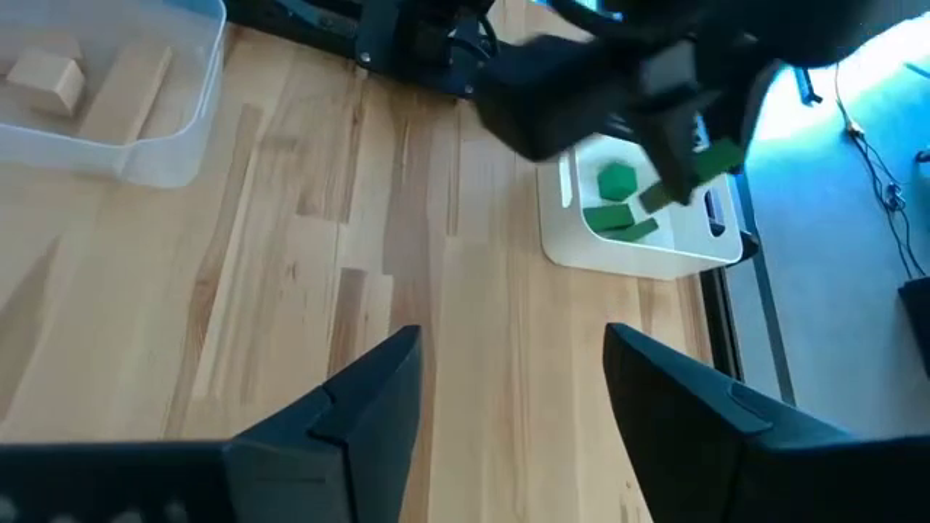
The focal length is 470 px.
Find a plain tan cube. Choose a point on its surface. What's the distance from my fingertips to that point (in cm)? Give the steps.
Where the fingertips would meet: pixel (520, 341), depth ~ 10.9 cm
Plain tan cube: pixel (47, 77), depth ~ 32.4 cm
Forward = object depth - fingertip depth = 32.4 - 10.9 = 21.5 cm
Right of the fingertips ~ -30.7 cm
Down from the fingertips ~ -14.6 cm
Distance = sqrt(forward**2 + right**2 + down**2) = sqrt(21.5**2 + (-30.7)**2 + (-14.6)**2) = 40.2 cm
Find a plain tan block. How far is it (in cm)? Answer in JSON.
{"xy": [118, 114], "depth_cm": 34.9}
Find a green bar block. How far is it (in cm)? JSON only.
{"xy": [644, 230], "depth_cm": 51.9}
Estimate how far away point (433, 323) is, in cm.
41.1
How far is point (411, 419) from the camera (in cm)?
9.2
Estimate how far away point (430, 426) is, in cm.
38.0
